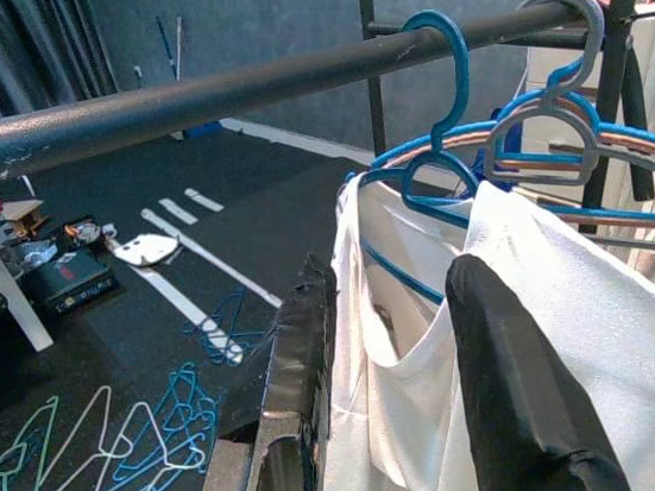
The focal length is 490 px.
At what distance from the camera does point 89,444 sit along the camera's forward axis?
111.3 cm

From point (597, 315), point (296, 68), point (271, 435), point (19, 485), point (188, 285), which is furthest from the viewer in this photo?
point (188, 285)

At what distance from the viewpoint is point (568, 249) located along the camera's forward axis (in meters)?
0.214

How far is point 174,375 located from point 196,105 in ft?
3.875

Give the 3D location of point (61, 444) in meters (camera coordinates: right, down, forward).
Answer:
(-0.609, 0.454, 1.121)

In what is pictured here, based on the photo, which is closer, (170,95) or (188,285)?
(170,95)

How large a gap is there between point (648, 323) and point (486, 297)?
126 millimetres

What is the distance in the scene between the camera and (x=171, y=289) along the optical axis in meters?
1.561

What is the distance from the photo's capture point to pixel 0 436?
45.54 inches

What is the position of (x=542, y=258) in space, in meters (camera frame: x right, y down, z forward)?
(0.085, 0.005, 0.186)

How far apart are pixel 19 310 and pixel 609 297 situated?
4.893 ft

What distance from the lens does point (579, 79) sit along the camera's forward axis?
37.7cm

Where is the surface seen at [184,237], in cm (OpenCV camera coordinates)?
(-53.8, -3.3, 182.0)

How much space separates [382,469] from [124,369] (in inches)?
44.86

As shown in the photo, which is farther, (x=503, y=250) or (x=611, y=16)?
(x=611, y=16)

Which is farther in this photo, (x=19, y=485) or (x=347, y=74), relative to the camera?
(x=19, y=485)

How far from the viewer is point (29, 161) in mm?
167

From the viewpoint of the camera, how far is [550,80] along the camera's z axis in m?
0.401

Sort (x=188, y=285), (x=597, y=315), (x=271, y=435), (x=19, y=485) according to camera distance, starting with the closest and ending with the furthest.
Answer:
(x=271, y=435), (x=597, y=315), (x=19, y=485), (x=188, y=285)

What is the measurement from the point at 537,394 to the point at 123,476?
1179 millimetres

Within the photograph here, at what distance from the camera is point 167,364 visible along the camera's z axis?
4.245ft

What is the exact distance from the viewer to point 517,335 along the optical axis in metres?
0.075
